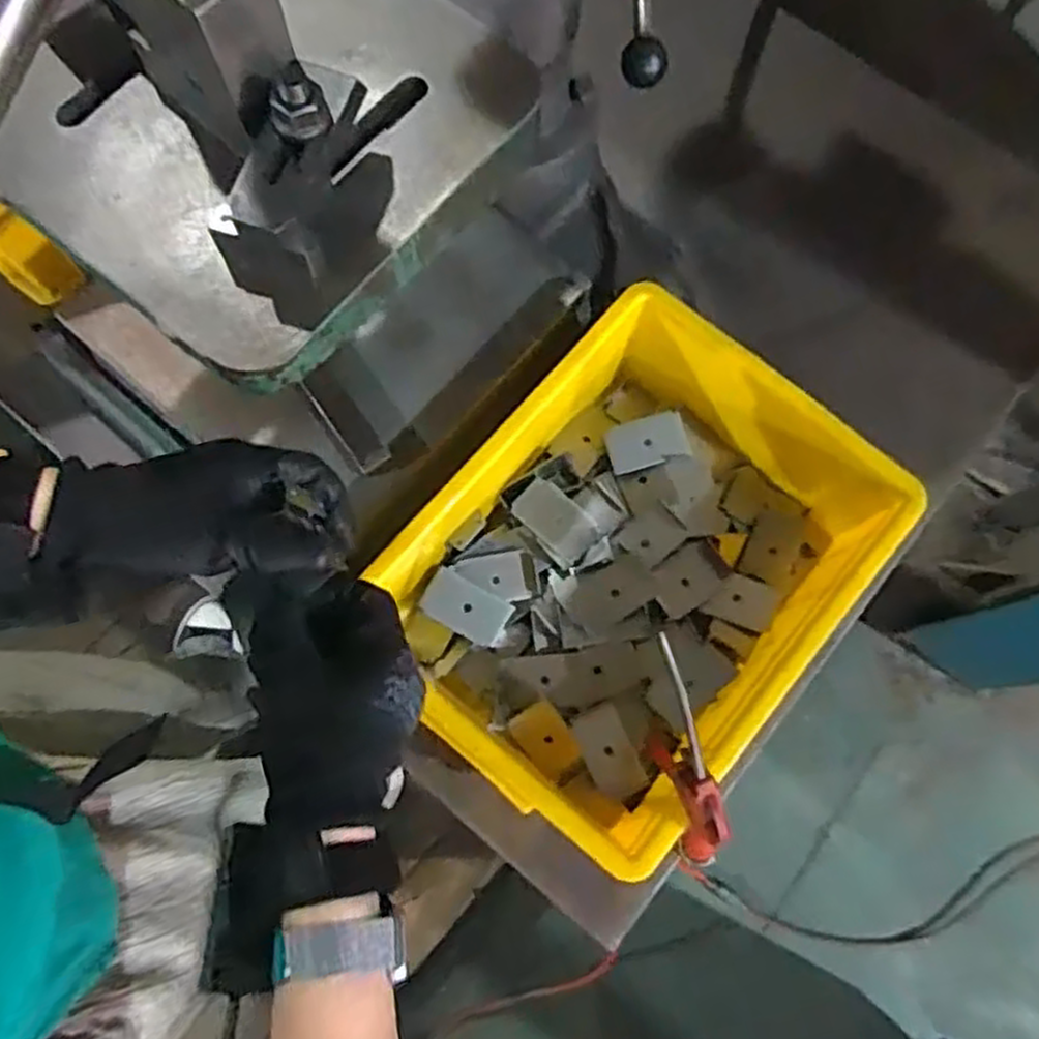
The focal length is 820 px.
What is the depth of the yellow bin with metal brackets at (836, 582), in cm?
61.0
